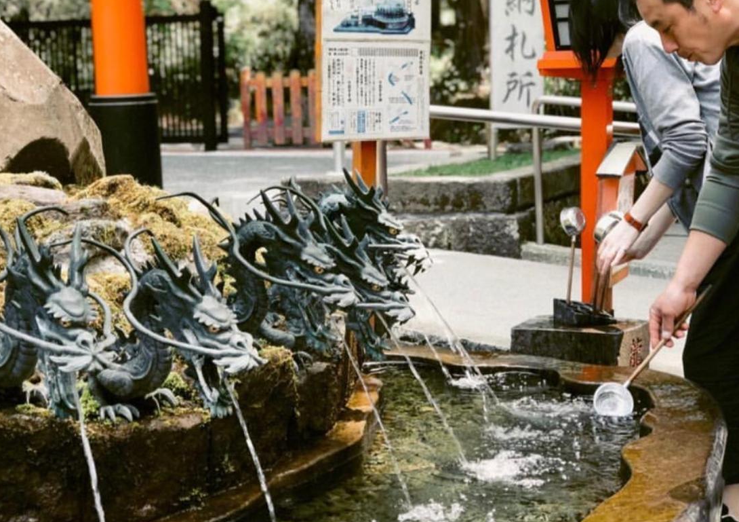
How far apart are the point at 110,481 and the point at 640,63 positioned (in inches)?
82.4

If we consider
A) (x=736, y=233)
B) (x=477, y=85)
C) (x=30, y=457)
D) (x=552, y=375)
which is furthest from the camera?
(x=477, y=85)

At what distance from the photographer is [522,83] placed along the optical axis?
431 inches

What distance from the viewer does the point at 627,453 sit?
11.0 feet

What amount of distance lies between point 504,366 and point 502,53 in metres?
6.79

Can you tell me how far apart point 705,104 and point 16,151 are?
9.54 feet

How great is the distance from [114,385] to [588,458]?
5.20 ft

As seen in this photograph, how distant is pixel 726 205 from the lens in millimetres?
3224

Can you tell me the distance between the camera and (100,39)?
8.50 metres

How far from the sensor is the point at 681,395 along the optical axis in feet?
12.7

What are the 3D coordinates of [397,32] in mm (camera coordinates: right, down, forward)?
(126, -1027, 5284)

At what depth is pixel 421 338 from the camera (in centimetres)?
555

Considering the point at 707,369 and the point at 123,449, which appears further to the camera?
the point at 707,369

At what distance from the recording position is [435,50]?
22.9m

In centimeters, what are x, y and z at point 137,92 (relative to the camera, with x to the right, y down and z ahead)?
(-169, -122, 856)

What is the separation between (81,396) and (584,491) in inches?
58.5

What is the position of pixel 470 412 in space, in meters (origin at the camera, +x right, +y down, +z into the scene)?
(0.37, 0.55, 4.28)

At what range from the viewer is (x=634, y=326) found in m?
4.95

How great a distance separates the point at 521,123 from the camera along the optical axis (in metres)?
8.15

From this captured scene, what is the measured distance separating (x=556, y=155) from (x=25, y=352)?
8575mm

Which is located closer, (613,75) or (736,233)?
(736,233)

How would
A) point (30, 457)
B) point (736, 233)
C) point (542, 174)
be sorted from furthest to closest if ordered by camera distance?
point (542, 174)
point (736, 233)
point (30, 457)

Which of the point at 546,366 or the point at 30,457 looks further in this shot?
the point at 546,366
